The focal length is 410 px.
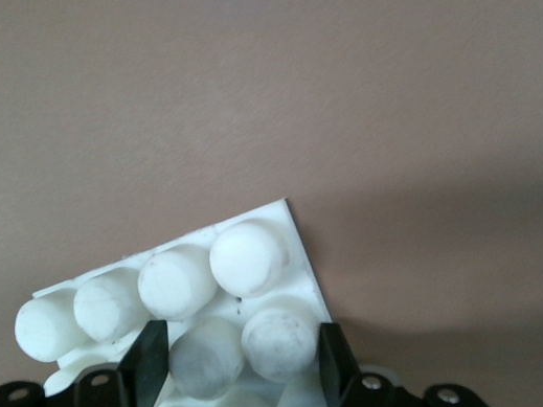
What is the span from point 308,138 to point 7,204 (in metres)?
0.154

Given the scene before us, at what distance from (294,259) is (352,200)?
0.032 metres

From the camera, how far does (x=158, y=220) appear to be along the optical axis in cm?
18.0

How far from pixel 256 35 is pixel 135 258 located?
0.109m

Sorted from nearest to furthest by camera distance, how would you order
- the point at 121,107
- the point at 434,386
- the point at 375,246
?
the point at 434,386 < the point at 375,246 < the point at 121,107

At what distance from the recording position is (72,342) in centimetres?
16.6

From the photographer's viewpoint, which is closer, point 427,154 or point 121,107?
point 427,154

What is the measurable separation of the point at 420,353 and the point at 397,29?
4.84 inches

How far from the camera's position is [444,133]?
147mm

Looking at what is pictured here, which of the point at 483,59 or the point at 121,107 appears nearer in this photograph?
the point at 483,59

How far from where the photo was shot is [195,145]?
0.172 meters

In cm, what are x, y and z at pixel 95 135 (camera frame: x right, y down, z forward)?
(-8.0, -3.1, 18.4)

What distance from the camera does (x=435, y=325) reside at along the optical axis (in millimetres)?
154

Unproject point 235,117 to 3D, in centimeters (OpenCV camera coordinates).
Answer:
(-1.5, -3.5, 16.7)

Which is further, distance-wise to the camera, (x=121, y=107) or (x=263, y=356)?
(x=121, y=107)

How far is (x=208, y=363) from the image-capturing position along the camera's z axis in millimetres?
149

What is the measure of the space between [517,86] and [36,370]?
250 millimetres

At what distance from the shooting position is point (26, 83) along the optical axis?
0.191m

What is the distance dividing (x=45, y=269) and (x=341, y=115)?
0.159 meters

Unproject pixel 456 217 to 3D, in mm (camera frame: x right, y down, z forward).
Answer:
(68, 5, 149)

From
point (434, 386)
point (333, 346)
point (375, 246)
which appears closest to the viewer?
point (434, 386)

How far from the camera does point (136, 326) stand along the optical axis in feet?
0.528

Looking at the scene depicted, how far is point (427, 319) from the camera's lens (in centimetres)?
15.5
